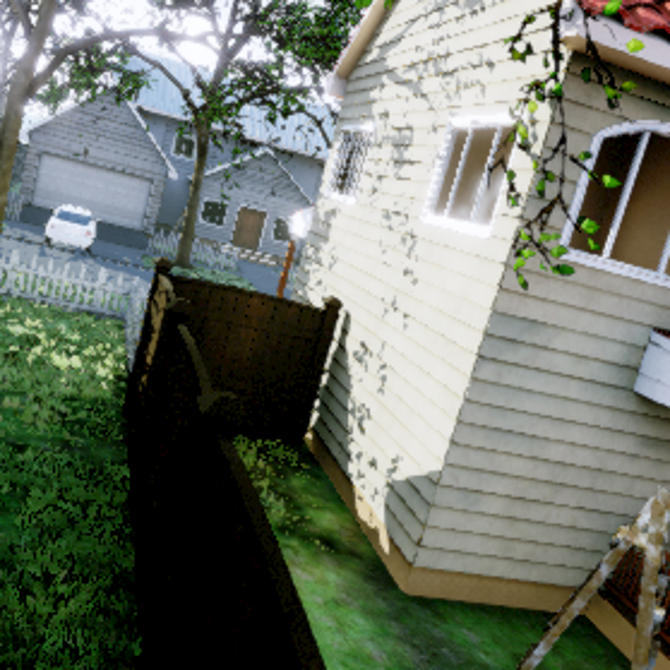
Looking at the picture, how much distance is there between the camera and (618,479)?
920cm

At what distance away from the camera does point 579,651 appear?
862 centimetres

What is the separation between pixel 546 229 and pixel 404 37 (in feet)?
19.3

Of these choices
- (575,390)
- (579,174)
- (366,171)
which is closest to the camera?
(579,174)

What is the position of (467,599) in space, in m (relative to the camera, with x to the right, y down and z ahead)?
(1.52, 3.08, 9.04)

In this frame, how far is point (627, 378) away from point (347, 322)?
15.5ft

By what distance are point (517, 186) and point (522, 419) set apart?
8.35 feet

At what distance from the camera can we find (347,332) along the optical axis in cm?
1230

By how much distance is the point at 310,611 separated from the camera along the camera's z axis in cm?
785

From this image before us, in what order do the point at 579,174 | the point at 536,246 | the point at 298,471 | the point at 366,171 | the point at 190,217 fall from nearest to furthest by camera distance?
the point at 536,246
the point at 579,174
the point at 298,471
the point at 366,171
the point at 190,217

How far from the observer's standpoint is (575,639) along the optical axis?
888cm

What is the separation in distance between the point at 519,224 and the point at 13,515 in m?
6.15

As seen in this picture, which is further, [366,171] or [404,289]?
[366,171]

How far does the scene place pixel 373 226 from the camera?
39.8ft

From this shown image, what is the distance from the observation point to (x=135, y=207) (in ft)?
114

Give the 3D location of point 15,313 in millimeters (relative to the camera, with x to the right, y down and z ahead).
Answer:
(-6987, -479, 16439)

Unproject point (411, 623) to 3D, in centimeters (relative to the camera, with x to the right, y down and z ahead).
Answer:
(80, 305, 819)

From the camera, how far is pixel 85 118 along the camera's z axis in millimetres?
33154

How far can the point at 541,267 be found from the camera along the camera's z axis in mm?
7619

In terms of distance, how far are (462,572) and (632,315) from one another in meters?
3.49

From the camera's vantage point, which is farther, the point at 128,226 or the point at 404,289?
the point at 128,226

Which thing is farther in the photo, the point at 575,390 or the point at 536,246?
the point at 575,390

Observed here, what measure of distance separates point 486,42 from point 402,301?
342 cm
